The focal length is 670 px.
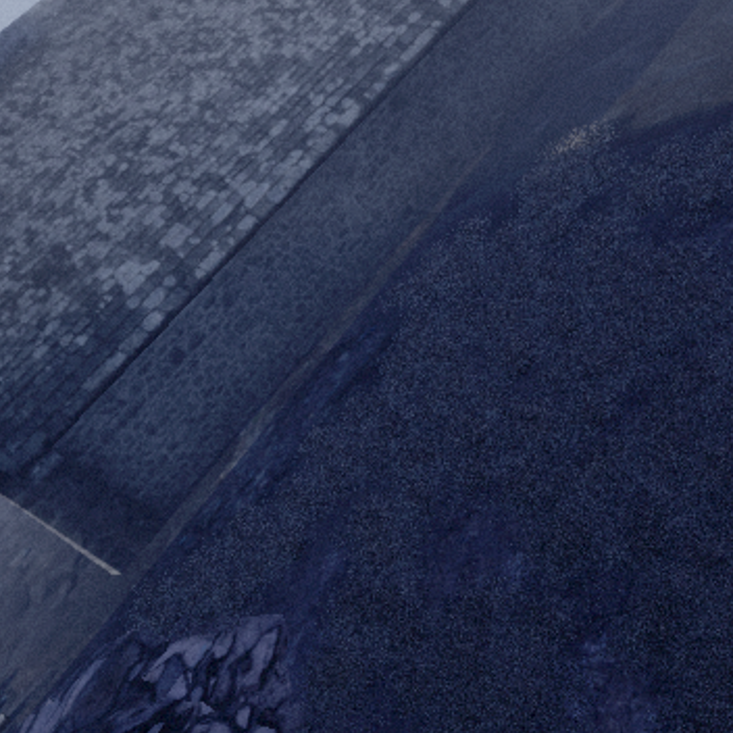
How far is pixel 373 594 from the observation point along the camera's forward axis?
803 cm

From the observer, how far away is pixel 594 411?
26.7 feet

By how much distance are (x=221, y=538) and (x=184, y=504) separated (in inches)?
103

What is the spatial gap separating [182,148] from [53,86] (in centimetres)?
398

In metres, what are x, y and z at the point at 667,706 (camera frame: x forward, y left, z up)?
(4.92, -2.47, -2.79)

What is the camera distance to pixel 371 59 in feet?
58.6

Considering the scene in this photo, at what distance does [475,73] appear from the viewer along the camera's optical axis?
1895cm

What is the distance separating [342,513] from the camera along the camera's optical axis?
34.2 feet

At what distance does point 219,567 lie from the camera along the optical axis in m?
11.1

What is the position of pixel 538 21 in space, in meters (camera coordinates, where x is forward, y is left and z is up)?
(19.99, -4.88, 9.34)

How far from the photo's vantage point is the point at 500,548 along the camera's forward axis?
7.64 m

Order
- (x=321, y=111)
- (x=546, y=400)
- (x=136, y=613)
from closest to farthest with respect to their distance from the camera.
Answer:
(x=546, y=400)
(x=136, y=613)
(x=321, y=111)

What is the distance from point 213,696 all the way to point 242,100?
45.4 ft

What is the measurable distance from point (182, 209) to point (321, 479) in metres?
8.23

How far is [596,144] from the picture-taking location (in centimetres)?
1388

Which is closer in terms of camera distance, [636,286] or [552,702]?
[552,702]

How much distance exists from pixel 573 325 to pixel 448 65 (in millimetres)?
11532

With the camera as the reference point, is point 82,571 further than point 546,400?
Yes

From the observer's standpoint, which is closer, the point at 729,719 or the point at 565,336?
the point at 729,719

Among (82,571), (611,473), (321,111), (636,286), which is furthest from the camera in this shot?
(321,111)

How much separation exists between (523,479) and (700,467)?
215 cm

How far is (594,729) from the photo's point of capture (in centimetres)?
529

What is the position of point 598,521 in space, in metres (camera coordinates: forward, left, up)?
(6.63, -2.44, -1.63)
